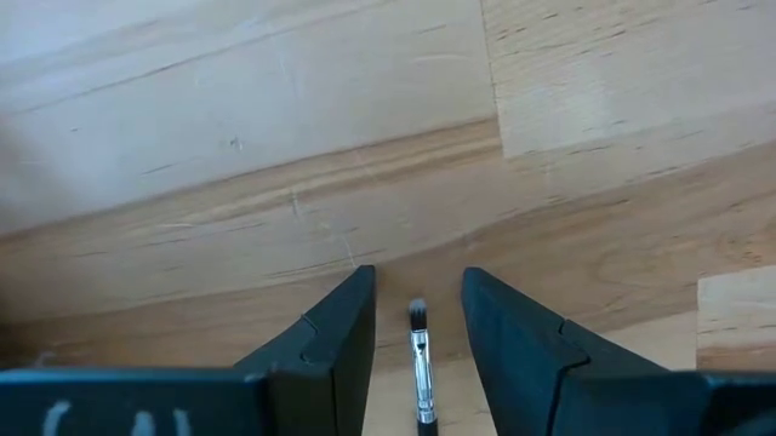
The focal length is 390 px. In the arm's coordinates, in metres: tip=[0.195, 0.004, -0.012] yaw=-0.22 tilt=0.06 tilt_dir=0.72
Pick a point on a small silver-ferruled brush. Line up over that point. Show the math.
Small silver-ferruled brush: at (422, 362)
Spot straight below the gripper: (427, 290)
Gap right in the picture ~ -0.001 m
Gap up in the picture ~ -0.019 m
Picture right, in the arm's axes = (cos(yaw), sin(yaw)) = (cos(-0.22), sin(-0.22)) = (0.976, -0.218)
Picture up, in the arm's axes = (-sin(yaw), cos(yaw)) = (0.218, 0.976)
Move = gap right * picture right + gap up * picture up = -0.001 * (0.976, -0.218) + (-0.019) * (0.218, 0.976) = (-0.005, -0.018) m
Goal = tip + move = (0.195, 0.004) + (-0.005, -0.018) = (0.190, -0.014) m
Distance to move = sqrt((-0.005)**2 + (-0.018)**2) = 0.019 m
Lined up already (within 0.02 m)? 0.019 < 0.02, so yes
